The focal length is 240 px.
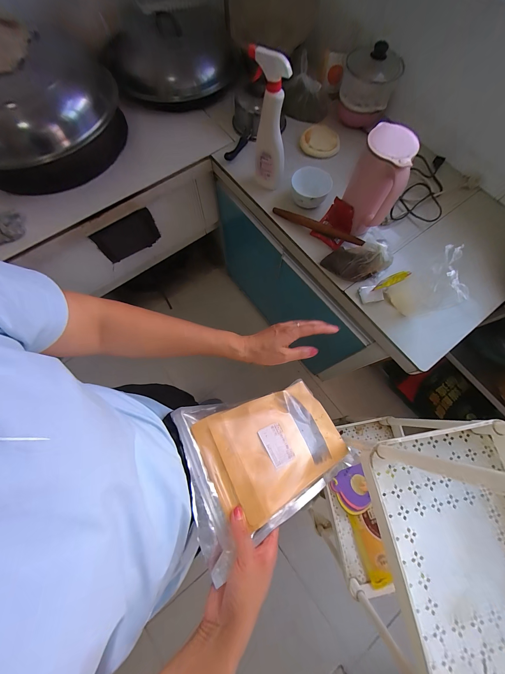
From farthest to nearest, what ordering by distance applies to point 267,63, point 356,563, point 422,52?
point 422,52 → point 356,563 → point 267,63

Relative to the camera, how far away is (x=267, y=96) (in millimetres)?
511

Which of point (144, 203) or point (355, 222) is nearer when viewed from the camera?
point (355, 222)

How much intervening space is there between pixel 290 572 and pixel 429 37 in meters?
2.30

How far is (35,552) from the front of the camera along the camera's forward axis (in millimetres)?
139

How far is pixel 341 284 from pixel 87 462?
0.61 m

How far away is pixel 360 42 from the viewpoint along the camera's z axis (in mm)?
658

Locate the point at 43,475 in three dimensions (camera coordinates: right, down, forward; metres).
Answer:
(-0.127, 0.084, 0.148)

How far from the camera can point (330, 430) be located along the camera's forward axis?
431 millimetres

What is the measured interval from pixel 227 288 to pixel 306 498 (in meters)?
1.23

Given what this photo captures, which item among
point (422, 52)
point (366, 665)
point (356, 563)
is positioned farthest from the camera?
point (366, 665)

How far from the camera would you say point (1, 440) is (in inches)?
5.40

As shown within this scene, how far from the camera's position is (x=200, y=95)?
72.3 cm

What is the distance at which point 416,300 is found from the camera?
0.57 metres

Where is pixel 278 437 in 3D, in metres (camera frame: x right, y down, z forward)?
(0.040, 0.157, 0.378)

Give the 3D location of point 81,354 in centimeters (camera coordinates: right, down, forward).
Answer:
(-21.7, 2.2, 30.8)

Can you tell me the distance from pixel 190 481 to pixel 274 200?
0.71 metres

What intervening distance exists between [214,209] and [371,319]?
75.9cm

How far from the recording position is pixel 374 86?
70.3cm

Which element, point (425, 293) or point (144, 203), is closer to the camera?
point (425, 293)

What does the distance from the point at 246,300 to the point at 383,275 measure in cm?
93.5

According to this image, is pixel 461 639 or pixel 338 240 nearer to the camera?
pixel 461 639

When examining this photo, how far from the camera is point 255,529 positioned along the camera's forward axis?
1.012ft
